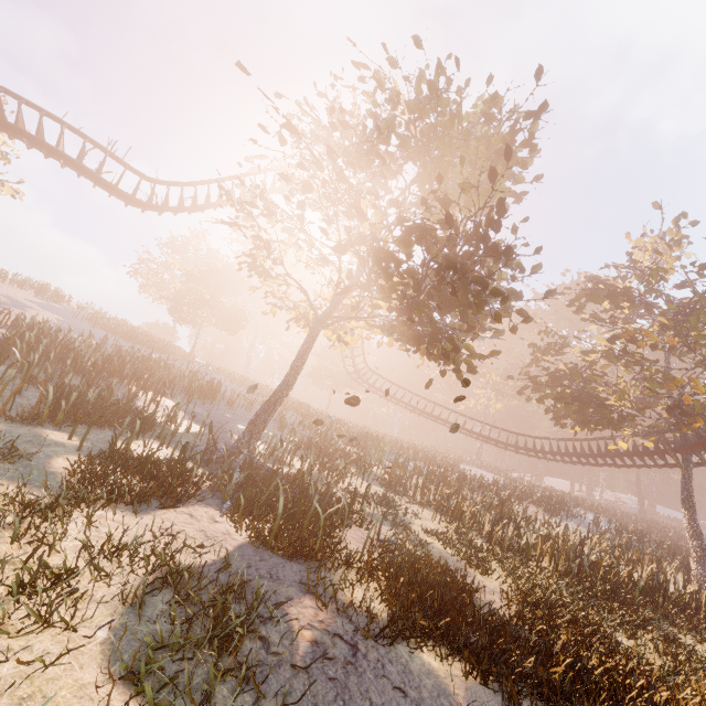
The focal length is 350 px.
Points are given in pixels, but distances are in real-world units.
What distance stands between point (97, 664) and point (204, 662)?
997 mm

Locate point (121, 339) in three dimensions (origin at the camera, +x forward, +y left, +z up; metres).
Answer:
(30.64, 20.06, 1.20)

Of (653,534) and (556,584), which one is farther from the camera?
(653,534)

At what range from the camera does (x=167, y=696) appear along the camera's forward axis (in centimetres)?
296

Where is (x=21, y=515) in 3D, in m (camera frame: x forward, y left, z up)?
(4.81, 4.52, -2.22)

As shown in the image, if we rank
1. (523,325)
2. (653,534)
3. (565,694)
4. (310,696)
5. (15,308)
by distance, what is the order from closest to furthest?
(310,696), (565,694), (15,308), (653,534), (523,325)

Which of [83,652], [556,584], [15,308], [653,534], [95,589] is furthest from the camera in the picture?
[653,534]

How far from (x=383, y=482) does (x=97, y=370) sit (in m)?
13.1

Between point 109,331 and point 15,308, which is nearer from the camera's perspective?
point 15,308

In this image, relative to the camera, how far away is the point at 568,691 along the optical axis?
526 centimetres

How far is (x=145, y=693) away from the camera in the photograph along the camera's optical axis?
3.21 m

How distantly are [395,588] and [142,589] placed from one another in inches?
175

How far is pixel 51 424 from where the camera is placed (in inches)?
348

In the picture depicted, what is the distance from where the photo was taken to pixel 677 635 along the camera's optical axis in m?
10.4

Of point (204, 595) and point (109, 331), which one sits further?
point (109, 331)

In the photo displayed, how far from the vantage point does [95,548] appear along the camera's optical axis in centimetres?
499

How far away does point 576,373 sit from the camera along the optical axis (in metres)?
23.0

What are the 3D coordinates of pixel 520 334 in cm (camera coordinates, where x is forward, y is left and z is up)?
(5509, -2608, 284)

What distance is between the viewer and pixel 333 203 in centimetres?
963

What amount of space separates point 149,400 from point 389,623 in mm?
12228

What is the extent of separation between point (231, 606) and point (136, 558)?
1660mm

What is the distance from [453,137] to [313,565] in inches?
486

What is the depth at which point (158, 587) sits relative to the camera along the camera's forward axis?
4.38m
